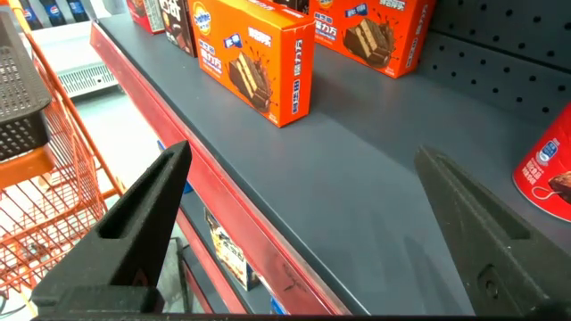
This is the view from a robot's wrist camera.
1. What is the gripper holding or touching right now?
The gripper isn't holding anything; its jaws are open and empty.
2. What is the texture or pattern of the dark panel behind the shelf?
It is dotted with rows of small round holes, like a pegboard.
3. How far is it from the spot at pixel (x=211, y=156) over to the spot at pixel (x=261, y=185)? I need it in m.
0.061
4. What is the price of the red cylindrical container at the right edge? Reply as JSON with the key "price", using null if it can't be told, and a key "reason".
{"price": null, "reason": "No price for the container can be seen in the photo."}
